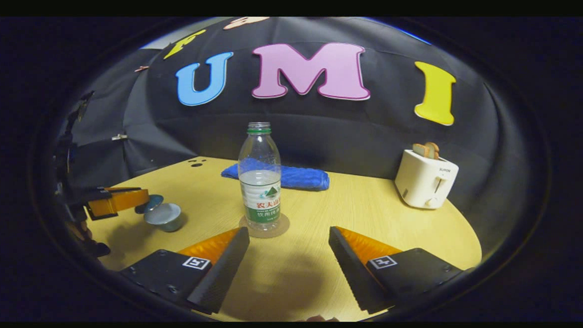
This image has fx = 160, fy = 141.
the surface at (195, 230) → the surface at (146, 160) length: 67 cm
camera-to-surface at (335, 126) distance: 52 cm
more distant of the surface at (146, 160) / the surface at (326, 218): The surface at (146, 160)
